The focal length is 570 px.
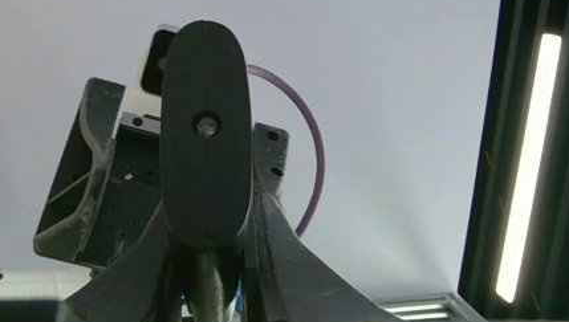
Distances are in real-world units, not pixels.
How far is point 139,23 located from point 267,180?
23.01 inches

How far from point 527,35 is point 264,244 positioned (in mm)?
2802

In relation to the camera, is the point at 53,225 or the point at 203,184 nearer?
the point at 203,184

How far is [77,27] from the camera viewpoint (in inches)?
30.65

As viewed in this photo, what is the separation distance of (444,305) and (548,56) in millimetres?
1672

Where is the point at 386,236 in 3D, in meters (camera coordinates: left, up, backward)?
(-0.175, -0.131, -1.037)

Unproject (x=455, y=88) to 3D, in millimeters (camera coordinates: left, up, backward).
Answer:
(-279, 122, -976)

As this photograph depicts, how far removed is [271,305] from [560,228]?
8.450 ft

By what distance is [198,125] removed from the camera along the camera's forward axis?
0.299ft

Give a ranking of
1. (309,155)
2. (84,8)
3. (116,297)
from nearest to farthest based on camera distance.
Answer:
(116,297) → (84,8) → (309,155)

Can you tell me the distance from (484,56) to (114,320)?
98.2 cm

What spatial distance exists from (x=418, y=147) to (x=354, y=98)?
0.491 ft

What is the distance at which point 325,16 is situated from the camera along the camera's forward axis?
874 millimetres

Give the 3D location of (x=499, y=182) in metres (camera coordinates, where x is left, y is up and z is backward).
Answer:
(-1.007, -0.096, -2.844)

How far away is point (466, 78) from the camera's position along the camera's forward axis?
97.6 centimetres

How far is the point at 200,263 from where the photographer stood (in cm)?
9.5

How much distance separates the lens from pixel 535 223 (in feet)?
8.414

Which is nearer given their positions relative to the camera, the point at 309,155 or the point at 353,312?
the point at 353,312

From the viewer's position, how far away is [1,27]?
0.749 meters

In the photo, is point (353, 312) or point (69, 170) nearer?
point (353, 312)

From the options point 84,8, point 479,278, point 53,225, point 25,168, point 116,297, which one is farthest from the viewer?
point 479,278

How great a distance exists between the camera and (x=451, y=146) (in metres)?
1.011

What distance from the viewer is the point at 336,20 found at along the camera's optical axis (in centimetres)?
88.1
